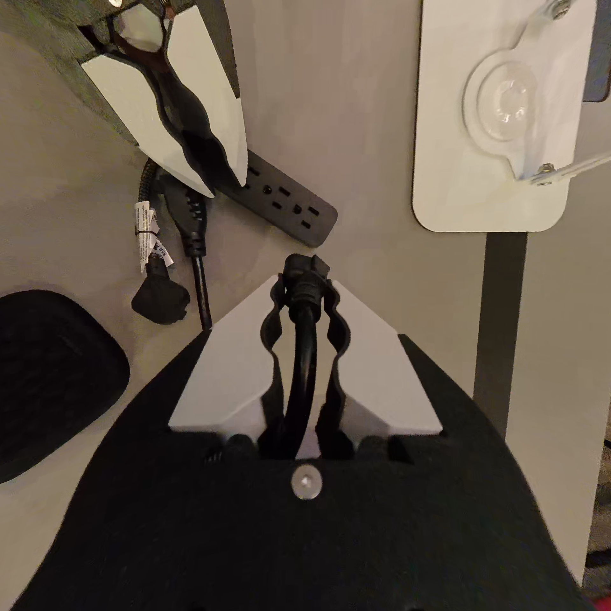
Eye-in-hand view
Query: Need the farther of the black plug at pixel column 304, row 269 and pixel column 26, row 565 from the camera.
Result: pixel column 26, row 565
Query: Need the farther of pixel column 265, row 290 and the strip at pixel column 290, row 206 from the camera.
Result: strip at pixel column 290, row 206
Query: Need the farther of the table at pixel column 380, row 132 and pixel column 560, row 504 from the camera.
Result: pixel column 560, row 504
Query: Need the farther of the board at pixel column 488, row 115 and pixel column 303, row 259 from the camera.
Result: board at pixel column 488, row 115
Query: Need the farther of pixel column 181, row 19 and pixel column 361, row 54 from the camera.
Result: pixel column 361, row 54
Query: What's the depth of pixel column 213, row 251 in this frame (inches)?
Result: 9.3
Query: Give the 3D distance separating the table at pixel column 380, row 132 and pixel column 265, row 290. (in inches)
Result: 8.3
